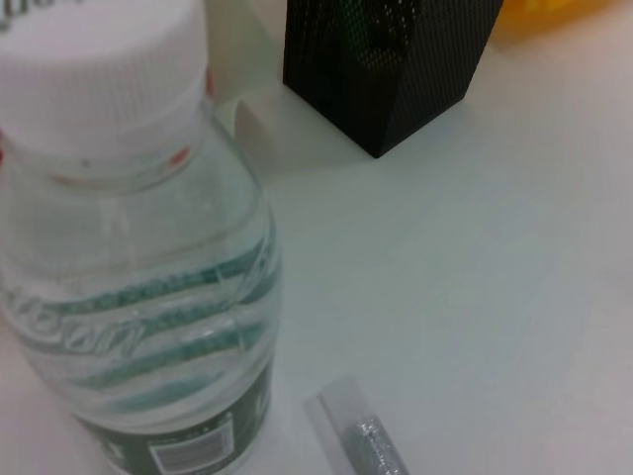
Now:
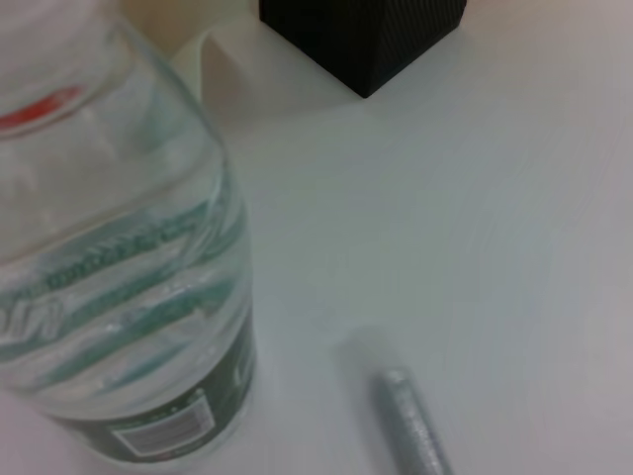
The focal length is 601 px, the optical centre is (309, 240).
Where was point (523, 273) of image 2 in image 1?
[517, 328]
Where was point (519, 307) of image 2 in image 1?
[512, 359]
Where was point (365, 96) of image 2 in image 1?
[377, 156]
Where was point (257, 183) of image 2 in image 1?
[275, 230]
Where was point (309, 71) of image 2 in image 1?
[326, 131]
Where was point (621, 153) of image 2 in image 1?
[608, 223]
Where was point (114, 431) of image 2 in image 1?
[150, 447]
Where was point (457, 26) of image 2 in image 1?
[462, 98]
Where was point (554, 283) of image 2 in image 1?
[545, 339]
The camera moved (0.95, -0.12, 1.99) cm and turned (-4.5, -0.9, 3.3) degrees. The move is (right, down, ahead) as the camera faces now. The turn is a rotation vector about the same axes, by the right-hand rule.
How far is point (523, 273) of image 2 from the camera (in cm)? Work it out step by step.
Same point in image 1: (517, 328)
Lens distortion: small
Corrected for the turn = (517, 328) rotated by (4.5, 0.9, -3.3) degrees = (529, 268)
Shift in x = 529 − 523 = 6 px, too small to triangulate
Estimated depth ≈ 23.4 cm
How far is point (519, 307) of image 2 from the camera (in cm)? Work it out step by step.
Same point in image 1: (512, 359)
Lens distortion: small
Corrected for the turn = (512, 359) rotated by (4.5, 0.9, -3.3) degrees = (525, 299)
Shift in y = 299 − 307 = -8 px, too small to triangulate
Estimated depth ≈ 22.7 cm
